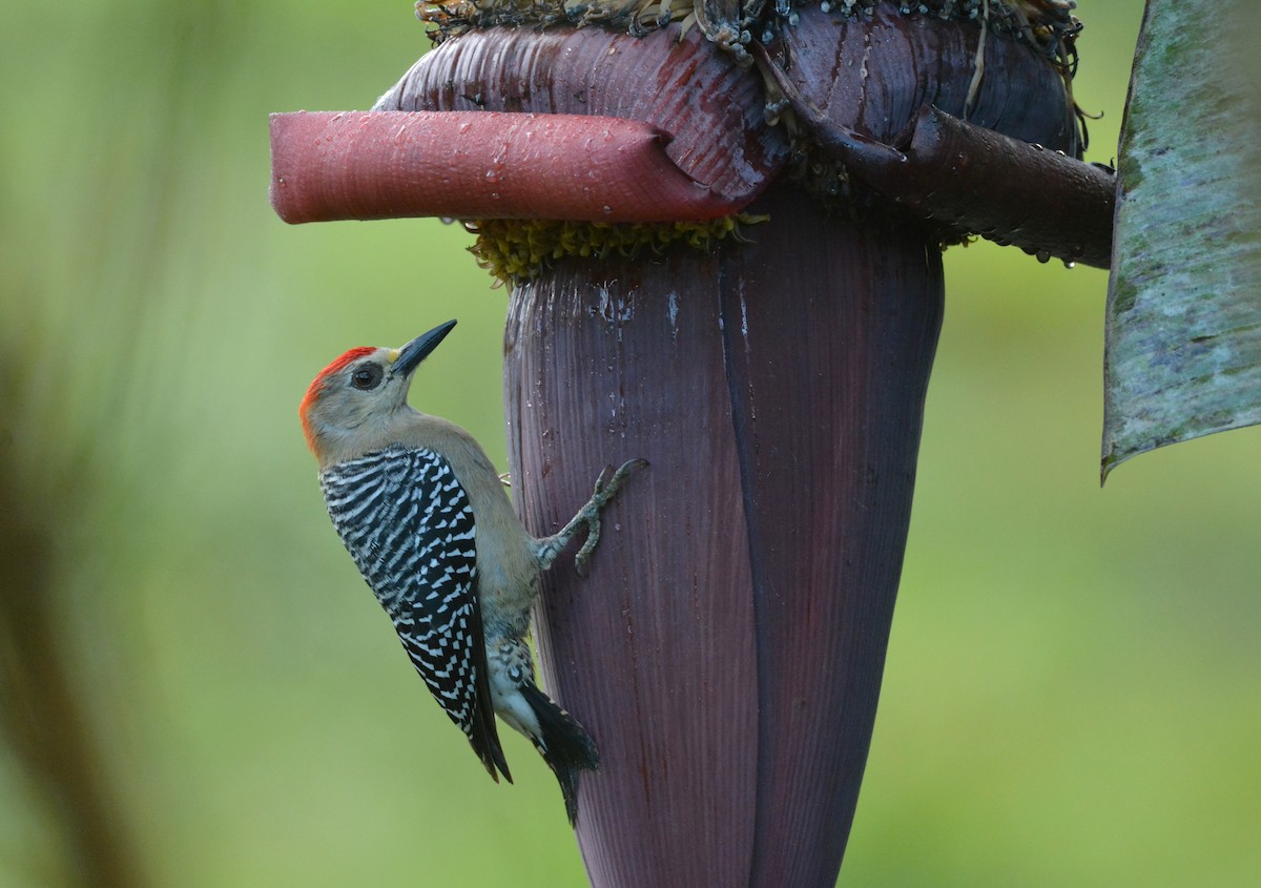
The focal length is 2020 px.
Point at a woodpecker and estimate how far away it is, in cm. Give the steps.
Pixel: (447, 552)
Edge pixels: (348, 351), (575, 820)
Span in pixels = √((575 - 348)² + (820 - 351)²) = 521 px
Real span ≈ 17.0 cm
Distance from the camera = focal length · real span / span in pixels = 2020 · 17.0 / 521 = 65.9 cm
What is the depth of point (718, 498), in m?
0.531
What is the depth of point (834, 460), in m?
0.536
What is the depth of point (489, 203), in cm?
50.6
